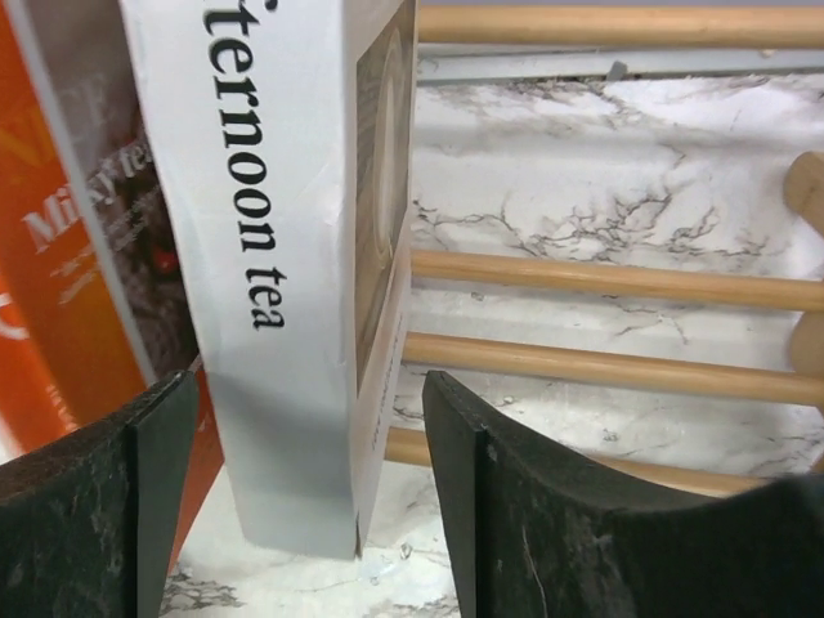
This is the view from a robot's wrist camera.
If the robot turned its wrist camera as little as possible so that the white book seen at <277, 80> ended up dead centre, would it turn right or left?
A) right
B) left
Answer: B) left
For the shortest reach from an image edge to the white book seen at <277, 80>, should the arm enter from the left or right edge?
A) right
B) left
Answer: B) left
